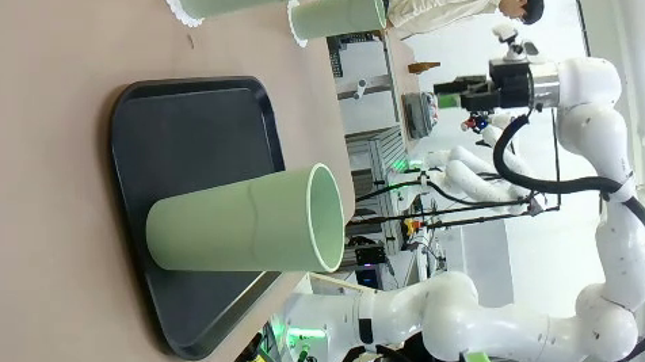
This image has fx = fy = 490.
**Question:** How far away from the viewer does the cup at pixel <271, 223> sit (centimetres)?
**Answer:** 35.3

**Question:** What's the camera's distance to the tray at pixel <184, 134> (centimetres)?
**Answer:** 47.8

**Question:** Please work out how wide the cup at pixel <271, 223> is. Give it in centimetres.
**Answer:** 7.0

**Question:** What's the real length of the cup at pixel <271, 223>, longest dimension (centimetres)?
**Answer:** 16.8

